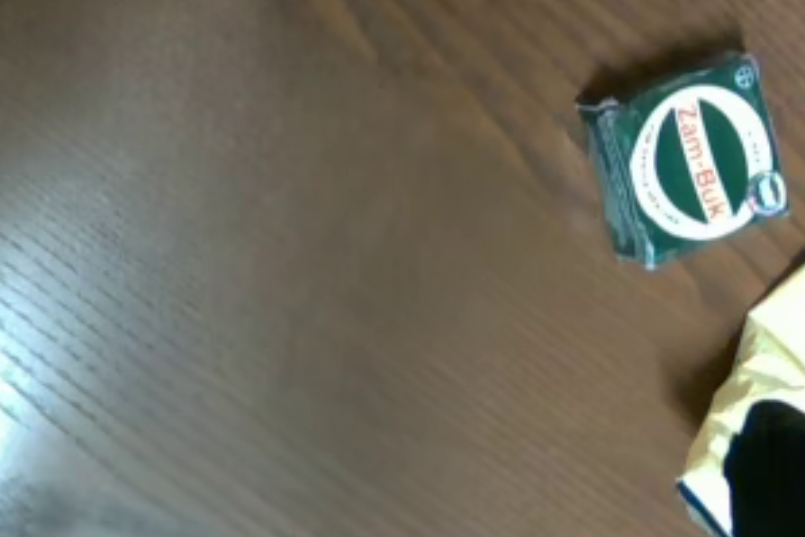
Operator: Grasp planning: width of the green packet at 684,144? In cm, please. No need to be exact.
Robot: Just about 6 centimetres.
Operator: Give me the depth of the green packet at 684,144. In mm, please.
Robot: Looks like 315 millimetres.
